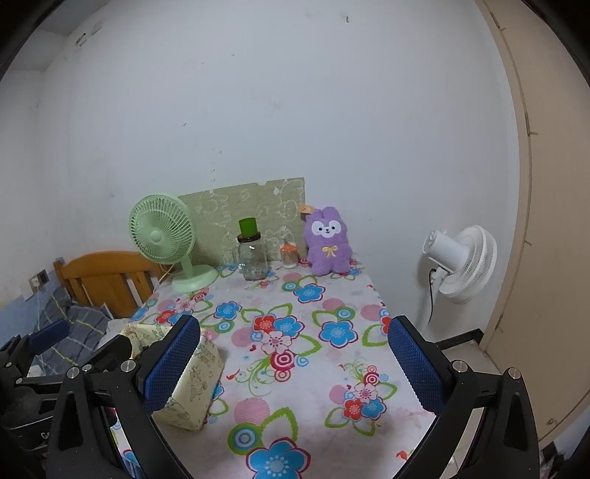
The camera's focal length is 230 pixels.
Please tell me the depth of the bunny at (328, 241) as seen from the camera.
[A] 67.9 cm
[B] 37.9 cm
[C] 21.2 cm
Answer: A
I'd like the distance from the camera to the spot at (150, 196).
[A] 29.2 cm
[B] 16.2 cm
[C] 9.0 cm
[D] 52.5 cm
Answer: D
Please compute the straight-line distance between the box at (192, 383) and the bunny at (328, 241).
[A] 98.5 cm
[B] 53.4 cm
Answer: B
